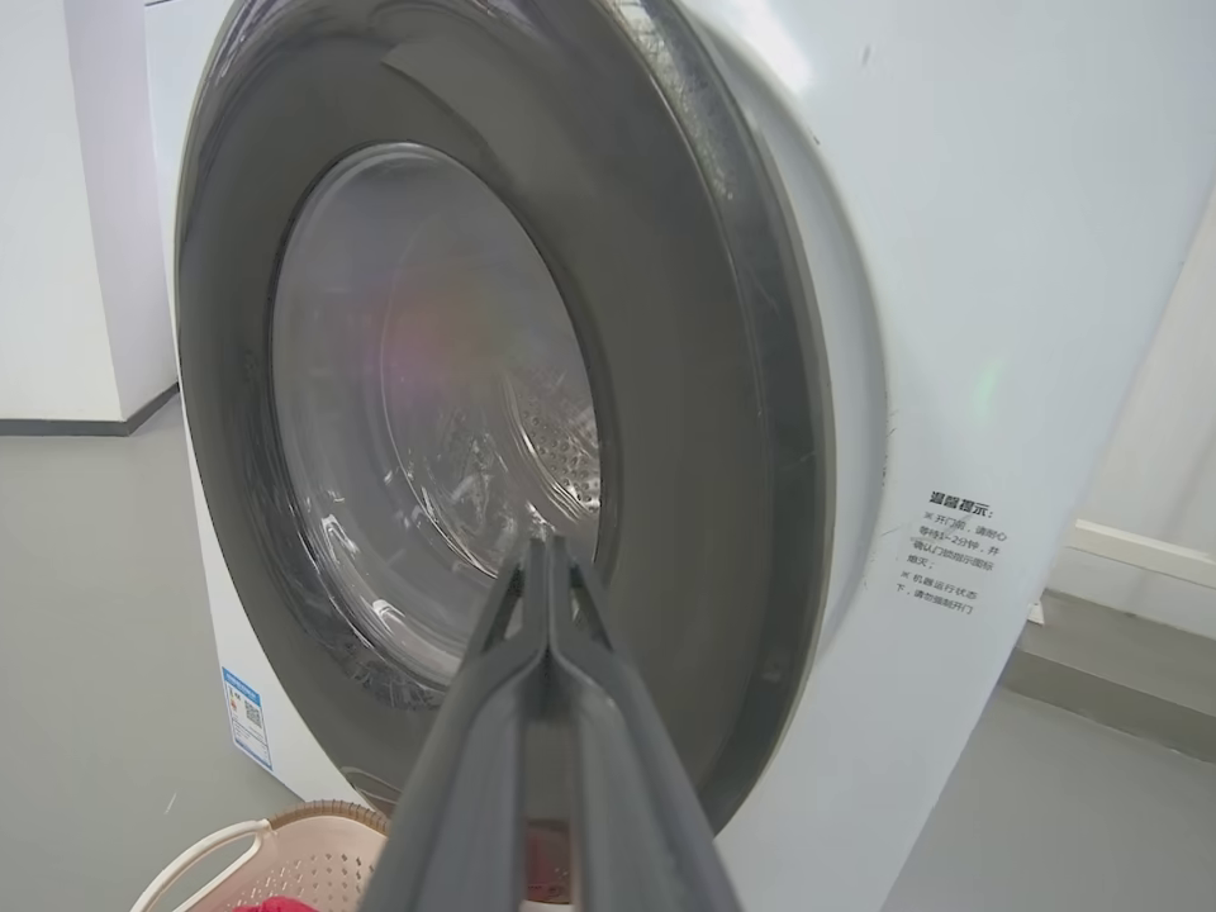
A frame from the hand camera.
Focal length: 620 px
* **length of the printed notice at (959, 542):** 47 mm
